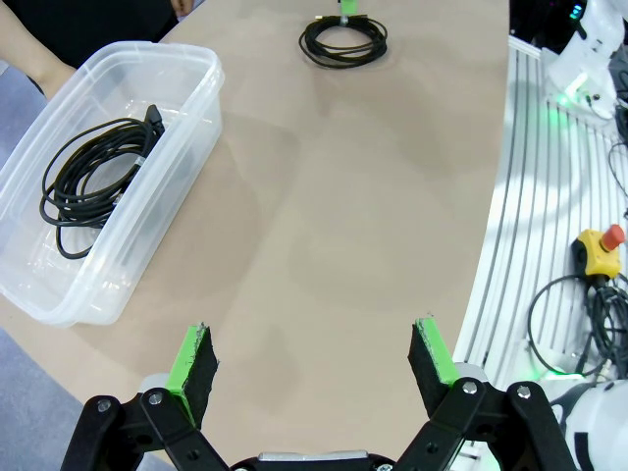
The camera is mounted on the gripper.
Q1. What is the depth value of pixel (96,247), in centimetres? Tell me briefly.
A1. The distance between the lens and pixel (96,247) is 26.0 centimetres.

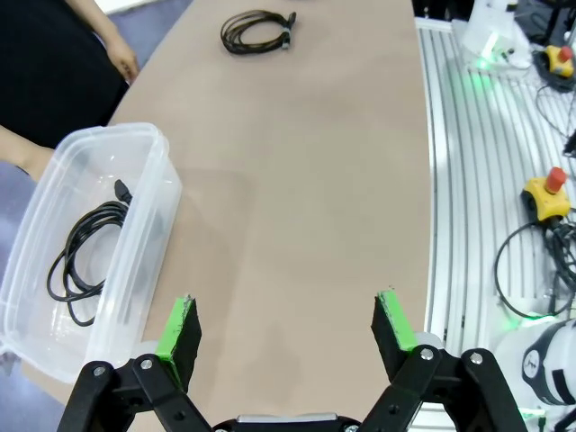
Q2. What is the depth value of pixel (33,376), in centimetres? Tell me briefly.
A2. The distance between the lens and pixel (33,376) is 37.7 centimetres.

